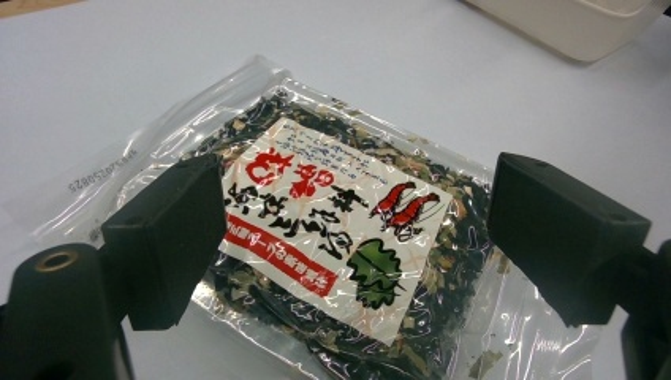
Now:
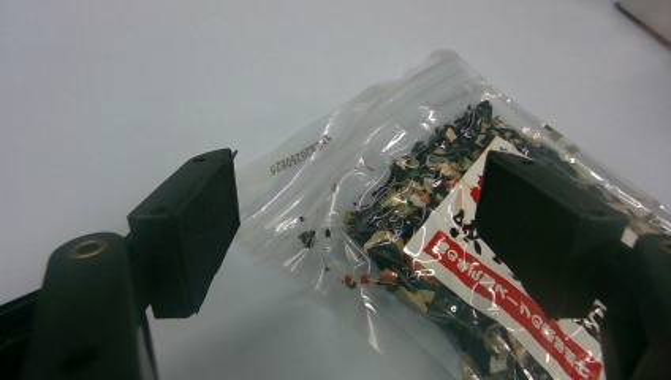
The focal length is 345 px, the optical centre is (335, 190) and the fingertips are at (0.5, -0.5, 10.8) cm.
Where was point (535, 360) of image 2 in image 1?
[276, 283]
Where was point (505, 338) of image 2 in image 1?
[251, 273]
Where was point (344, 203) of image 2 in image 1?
[130, 199]
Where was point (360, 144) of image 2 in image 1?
[153, 150]
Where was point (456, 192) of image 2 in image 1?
[232, 169]
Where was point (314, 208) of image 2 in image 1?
[105, 209]
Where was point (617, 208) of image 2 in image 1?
[386, 152]
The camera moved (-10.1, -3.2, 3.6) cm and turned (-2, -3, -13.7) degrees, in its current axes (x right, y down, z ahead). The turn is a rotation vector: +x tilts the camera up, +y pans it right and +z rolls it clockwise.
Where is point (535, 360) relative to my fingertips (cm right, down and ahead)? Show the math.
Same point in image 1: (276, 283)
Lens distortion: small
With the camera's turn undone = (276, 283) rotated by (2, 3, 13.7) degrees = (276, 255)
Parallax in x = 276 - 535 = -259 px
Pixels from centre = 276 - 335 = -59 px
Depth = (focal length × move right - pixels from centre × move ahead) / parallax = (345 × (-10.1) - (-59) × 3.6) / (-259) = (-3484.5 - (-212.4)) / (-259) = -3272.1 / (-259) = 12.6 cm
Right of the camera = (x - centre x) × depth / focal length = (535 - 335) × 12.6 / 345 = 7.3 cm
Down from the camera = (y - centre y) × depth / focal length = (360 - 190) × 12.6 / 345 = 6.2 cm
From the fingertips = (right, down, depth) - fingertips = (7.3, 6.2, 12.6) - (0.5, -0.5, 10.8) = (6.8, 6.7, 1.8) cm
Would closing now pinch that exact spot? no
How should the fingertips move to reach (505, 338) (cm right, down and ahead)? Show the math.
Same point in image 1: (251, 273)
Lens distortion: small
With the camera's turn undone = (251, 273) rotated by (2, 3, 13.7) degrees = (255, 240)
Parallax in x = 255 - 505 = -250 px
Pixels from centre = 255 - 335 = -80 px
Depth = (focal length × move right - pixels from centre × move ahead) / parallax = (345 × (-10.1) - (-80) × 3.6) / (-250) = (-3484.5 - (-288)) / (-250) = -3196.5 / (-250) = 12.8 cm
Right of the camera = (x - centre x) × depth / focal length = (505 - 335) × 12.8 / 345 = 6.3 cm
Down from the camera = (y - centre y) × depth / focal length = (338 - 190) × 12.8 / 345 = 5.5 cm
From the fingertips = (right, down, depth) - fingertips = (6.3, 5.5, 12.8) - (0.5, -0.5, 10.8) = (5.8, 6.0, 2.0) cm
Would closing now pinch that exact spot? no
